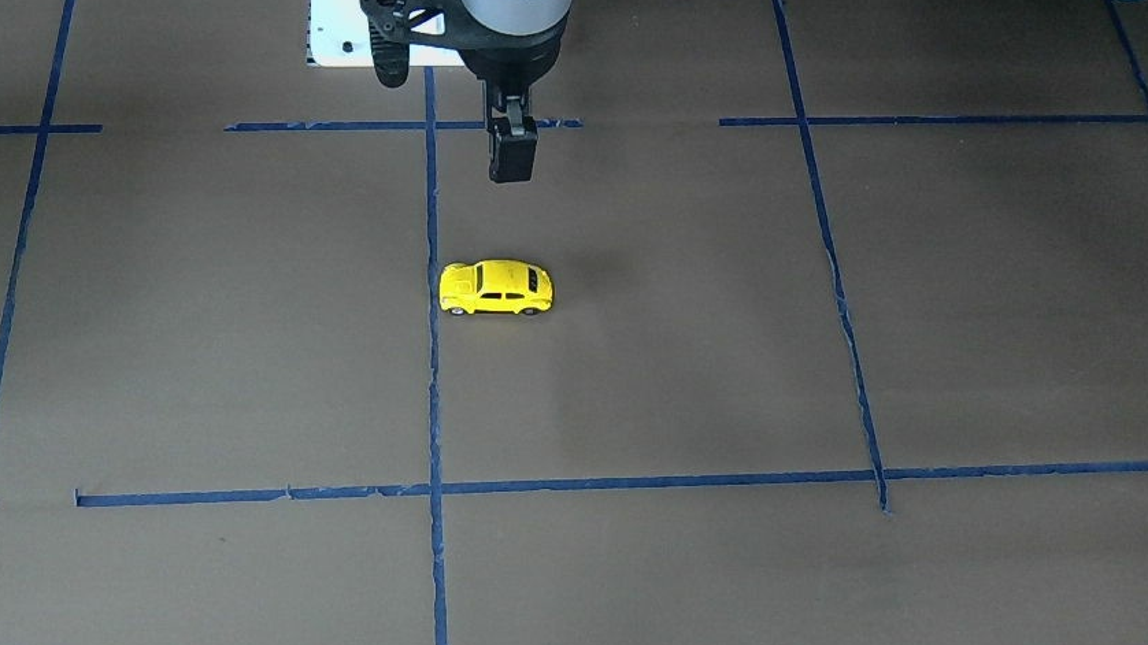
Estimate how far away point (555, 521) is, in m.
0.824
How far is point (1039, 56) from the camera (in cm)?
107.2
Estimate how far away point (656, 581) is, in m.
0.809
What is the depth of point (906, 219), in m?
0.972
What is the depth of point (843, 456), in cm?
86.4
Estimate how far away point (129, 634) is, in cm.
77.5
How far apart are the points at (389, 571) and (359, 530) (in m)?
0.044
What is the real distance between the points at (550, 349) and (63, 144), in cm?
54.0
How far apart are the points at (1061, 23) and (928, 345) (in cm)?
47.6
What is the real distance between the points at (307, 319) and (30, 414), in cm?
25.8
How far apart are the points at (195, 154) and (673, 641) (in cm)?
66.5
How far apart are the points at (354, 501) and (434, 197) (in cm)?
32.6
